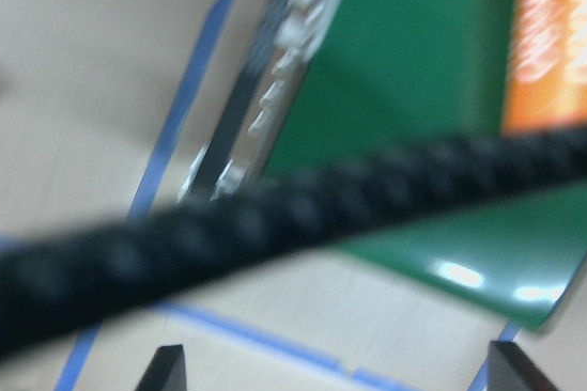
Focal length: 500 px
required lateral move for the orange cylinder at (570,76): Right
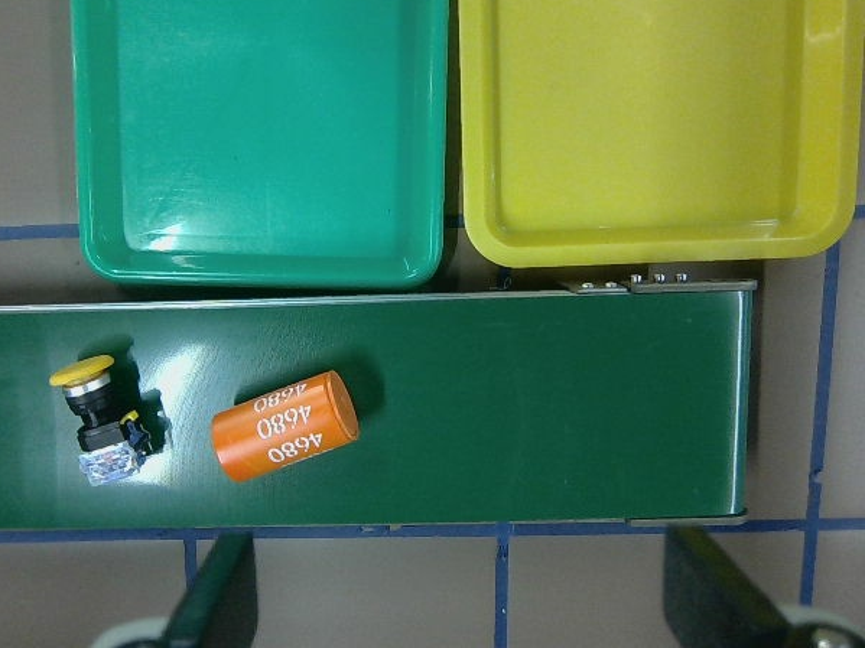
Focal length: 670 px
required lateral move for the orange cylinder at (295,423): Left
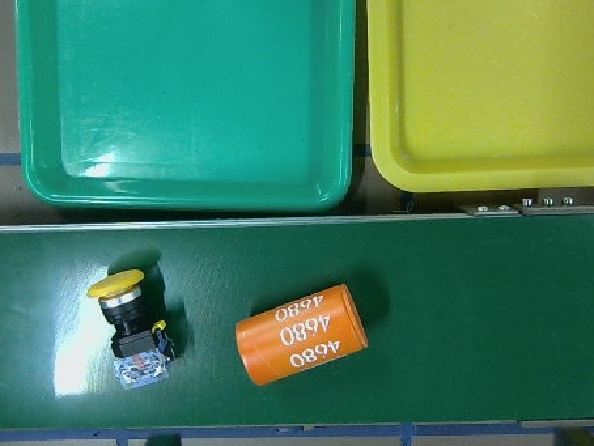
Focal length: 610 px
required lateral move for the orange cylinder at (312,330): Left
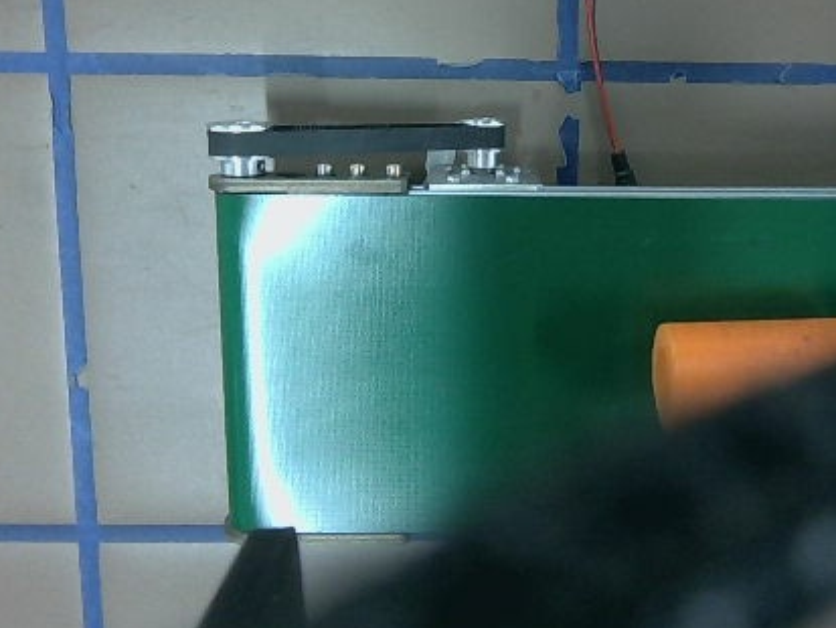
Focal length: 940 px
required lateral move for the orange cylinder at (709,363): Right
